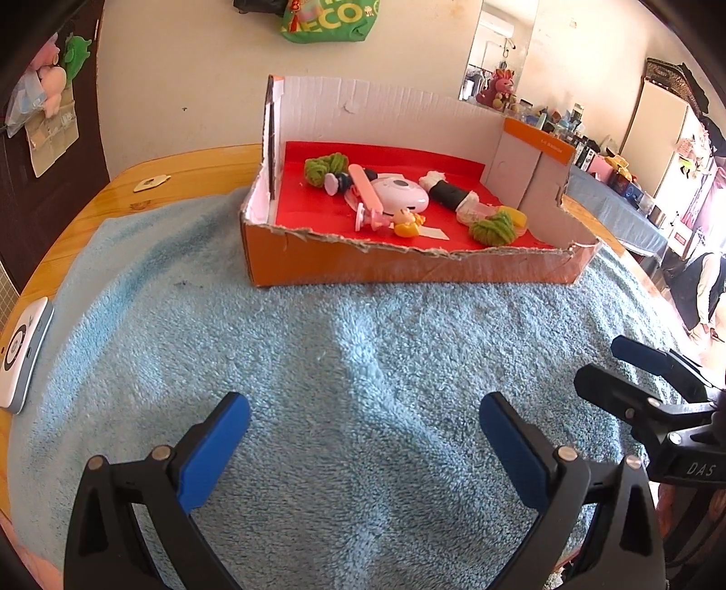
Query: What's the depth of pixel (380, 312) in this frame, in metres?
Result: About 0.157 metres from the camera.
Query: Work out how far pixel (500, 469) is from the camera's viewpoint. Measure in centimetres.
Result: 10.6 centimetres.
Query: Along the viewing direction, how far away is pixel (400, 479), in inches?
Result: Its depth is about 3.9 inches.
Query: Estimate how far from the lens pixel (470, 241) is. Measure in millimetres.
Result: Estimated at 217 millimetres.
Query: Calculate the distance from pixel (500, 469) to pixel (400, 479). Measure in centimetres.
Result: About 5.1 centimetres apart.
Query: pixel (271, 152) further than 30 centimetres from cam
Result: no
